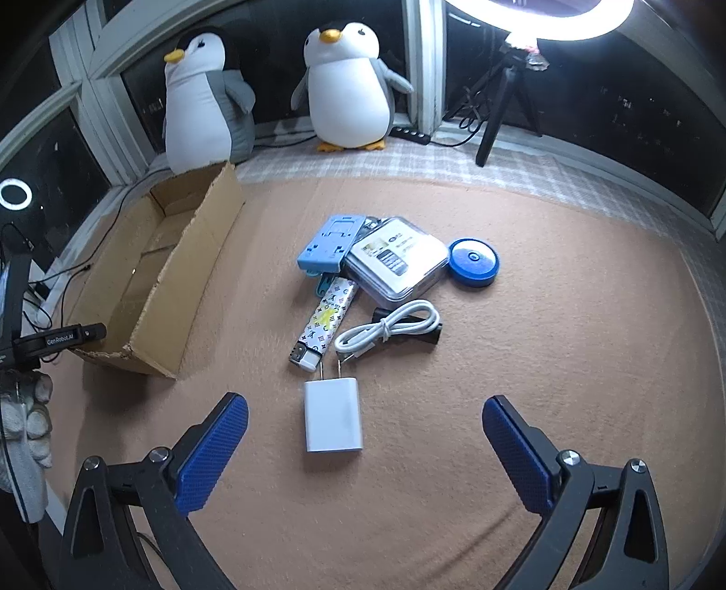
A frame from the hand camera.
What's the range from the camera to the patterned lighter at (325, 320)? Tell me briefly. The patterned lighter at (325, 320) has a depth from the camera of 215 mm.
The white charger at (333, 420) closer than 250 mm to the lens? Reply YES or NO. YES
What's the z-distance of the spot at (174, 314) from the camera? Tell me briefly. From the viewpoint of this photo, the spot at (174, 314) is 205 mm away.
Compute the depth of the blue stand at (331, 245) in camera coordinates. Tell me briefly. The blue stand at (331, 245) lies at roughly 228 mm from the camera.
